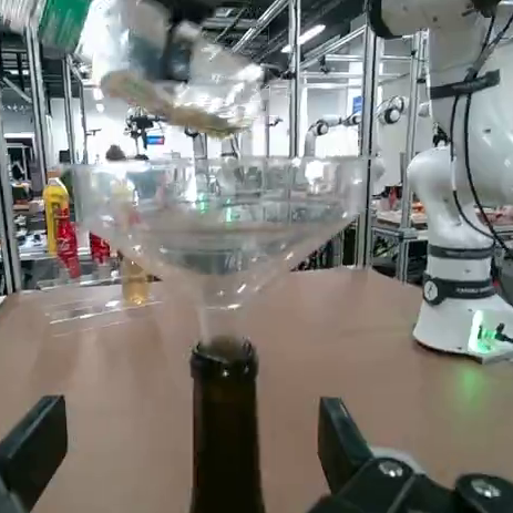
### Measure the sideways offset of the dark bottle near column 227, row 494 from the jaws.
right 0.012 m

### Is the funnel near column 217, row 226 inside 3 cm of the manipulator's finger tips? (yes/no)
no

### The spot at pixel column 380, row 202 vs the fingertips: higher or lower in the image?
higher

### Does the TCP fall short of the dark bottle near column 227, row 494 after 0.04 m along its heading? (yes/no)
no

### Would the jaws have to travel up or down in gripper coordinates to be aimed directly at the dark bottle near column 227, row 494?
down

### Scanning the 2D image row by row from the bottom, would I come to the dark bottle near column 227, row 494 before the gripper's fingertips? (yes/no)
yes

